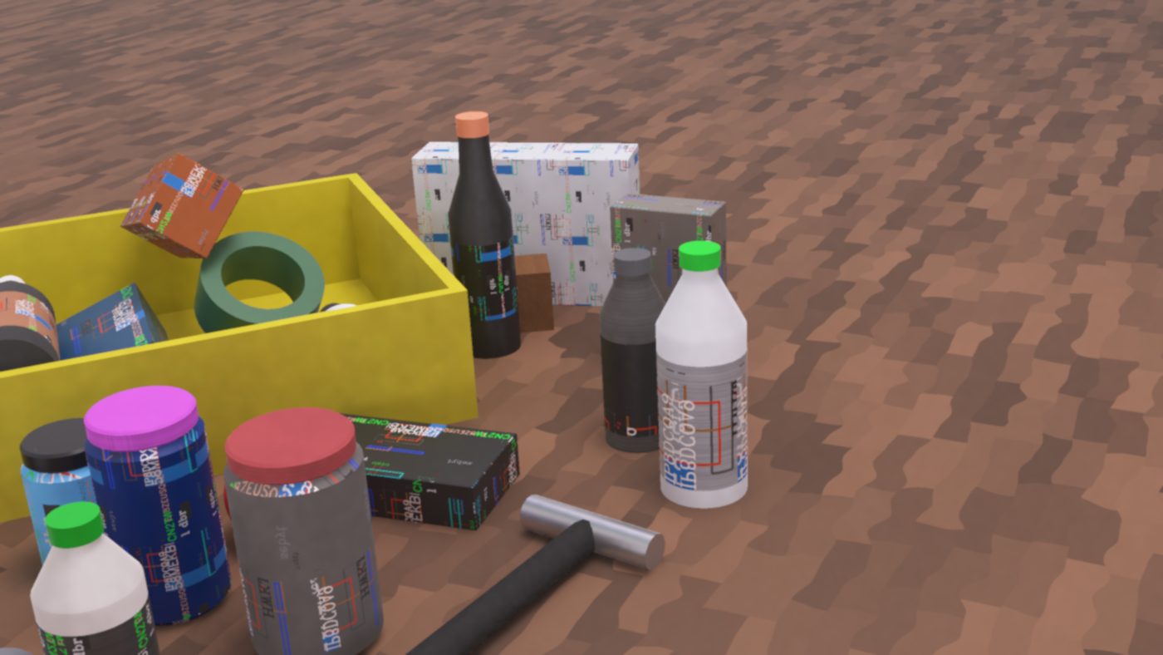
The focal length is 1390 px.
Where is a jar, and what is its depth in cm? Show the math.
Pixel: (160, 496)
Edge pixels: (134, 388), (183, 621)
Apparent size = √((183 - 134)² + (621 - 388)²) = 238 px
True size ≈ 16.2 cm
Depth = focal length × true size / apparent size = 1390 × 16.2 / 238 = 94.6 cm
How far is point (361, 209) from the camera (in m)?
1.47
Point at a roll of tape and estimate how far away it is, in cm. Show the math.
Pixel: (256, 264)
Edge pixels: (197, 288), (319, 265)
Apparent size = √((319 - 197)² + (288 - 265)²) = 124 px
True size ≈ 11.6 cm
Depth = focal length × true size / apparent size = 1390 × 11.6 / 124 = 130.0 cm
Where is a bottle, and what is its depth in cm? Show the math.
Pixel: (90, 590)
Edge pixels: (31, 595), (143, 573)
Apparent size = √((143 - 31)² + (595 - 573)²) = 114 px
True size ≈ 6.2 cm
Depth = focal length × true size / apparent size = 1390 × 6.2 / 114 = 75.6 cm
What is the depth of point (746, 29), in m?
2.76
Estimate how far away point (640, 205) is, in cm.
123.8
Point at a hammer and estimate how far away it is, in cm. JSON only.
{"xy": [543, 569], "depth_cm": 95.3}
